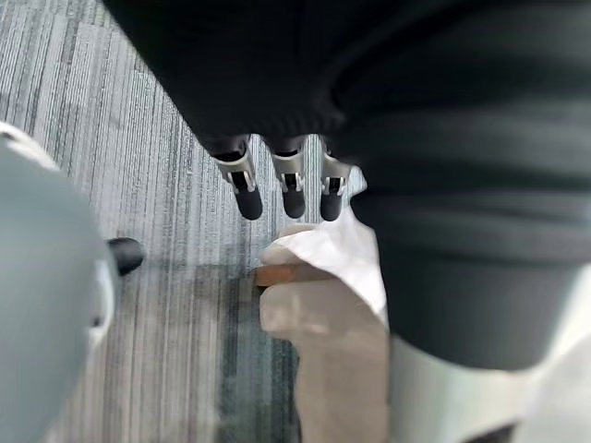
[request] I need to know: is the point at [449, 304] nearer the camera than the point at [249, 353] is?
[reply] yes
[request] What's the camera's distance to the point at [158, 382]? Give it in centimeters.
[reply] 50.7
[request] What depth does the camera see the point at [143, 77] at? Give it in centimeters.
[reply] 54.4
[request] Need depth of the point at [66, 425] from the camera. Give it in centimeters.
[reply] 44.7
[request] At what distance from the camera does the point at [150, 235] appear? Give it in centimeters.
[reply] 53.5
